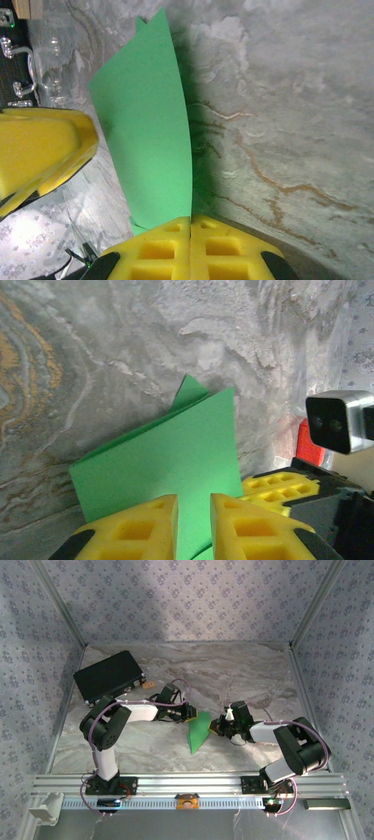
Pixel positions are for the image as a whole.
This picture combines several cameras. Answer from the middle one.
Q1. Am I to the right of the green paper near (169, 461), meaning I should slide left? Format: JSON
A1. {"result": true}

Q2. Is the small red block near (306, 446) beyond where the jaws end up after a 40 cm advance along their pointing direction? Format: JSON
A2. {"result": false}

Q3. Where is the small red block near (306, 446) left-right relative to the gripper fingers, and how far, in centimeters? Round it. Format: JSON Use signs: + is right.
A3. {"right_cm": 15}

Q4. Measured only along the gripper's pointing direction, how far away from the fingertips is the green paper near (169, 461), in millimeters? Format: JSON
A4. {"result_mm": 21}

